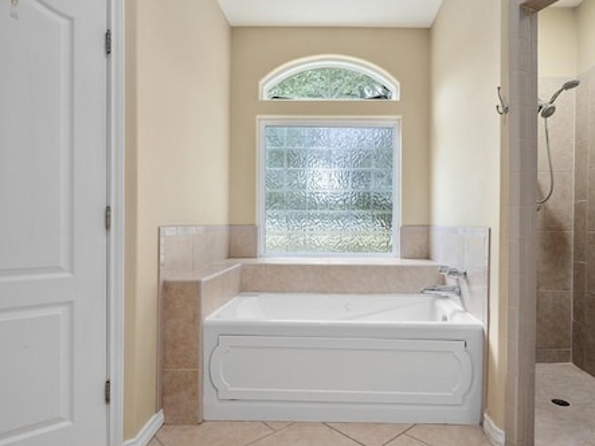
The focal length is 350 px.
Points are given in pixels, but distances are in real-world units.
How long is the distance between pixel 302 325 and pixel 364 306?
29.1 inches

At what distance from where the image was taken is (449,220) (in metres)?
2.29

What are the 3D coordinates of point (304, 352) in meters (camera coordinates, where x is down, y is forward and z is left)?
(0.68, 1.83, -0.05)

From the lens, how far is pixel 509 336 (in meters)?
1.47

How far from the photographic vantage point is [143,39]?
5.68 ft

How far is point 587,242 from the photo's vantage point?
2213 millimetres

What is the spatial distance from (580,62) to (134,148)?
2.93m

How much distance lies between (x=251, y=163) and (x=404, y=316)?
175 cm

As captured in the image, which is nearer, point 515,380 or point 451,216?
point 515,380

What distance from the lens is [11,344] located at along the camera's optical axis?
145 centimetres

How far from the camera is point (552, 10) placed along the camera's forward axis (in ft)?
7.66

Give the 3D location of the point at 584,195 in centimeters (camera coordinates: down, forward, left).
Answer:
(-20, 224, -205)

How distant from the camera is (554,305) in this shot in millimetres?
2343

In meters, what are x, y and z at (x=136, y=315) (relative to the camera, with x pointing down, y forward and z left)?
(0.42, 1.67, 0.71)

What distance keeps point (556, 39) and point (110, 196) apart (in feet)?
9.97

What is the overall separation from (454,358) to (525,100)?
1.29m

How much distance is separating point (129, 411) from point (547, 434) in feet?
6.55

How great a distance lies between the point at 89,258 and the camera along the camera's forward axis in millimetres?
1571

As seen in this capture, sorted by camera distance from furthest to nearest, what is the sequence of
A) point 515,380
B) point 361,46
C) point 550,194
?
point 361,46 → point 550,194 → point 515,380

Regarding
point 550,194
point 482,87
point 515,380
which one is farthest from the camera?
point 550,194

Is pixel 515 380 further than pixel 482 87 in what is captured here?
No

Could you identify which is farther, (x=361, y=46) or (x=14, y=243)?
(x=361, y=46)

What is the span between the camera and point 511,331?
1.46 metres
